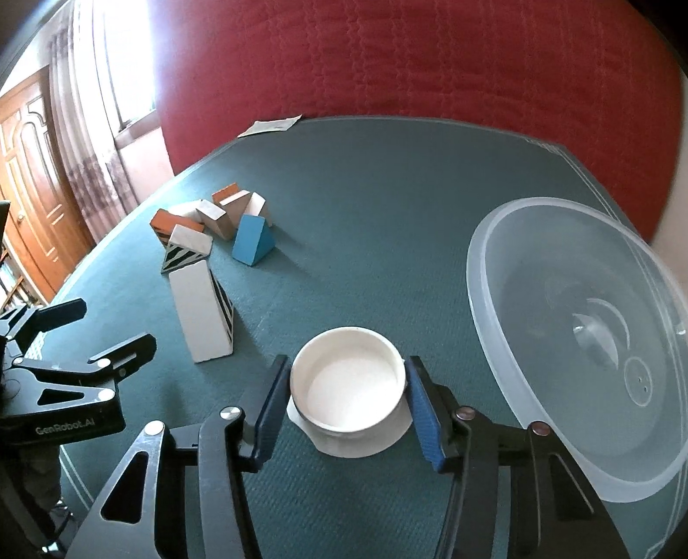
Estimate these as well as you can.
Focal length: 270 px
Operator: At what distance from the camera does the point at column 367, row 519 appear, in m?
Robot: Roughly 0.080 meters
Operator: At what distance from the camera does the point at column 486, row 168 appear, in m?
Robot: Roughly 0.298 meters
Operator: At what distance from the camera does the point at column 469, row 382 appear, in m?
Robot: Roughly 0.121 meters
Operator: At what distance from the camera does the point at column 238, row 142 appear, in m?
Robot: Roughly 0.532 meters
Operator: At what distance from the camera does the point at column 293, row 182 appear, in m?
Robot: Roughly 0.313 meters
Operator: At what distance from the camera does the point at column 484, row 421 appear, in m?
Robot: Roughly 0.066 meters
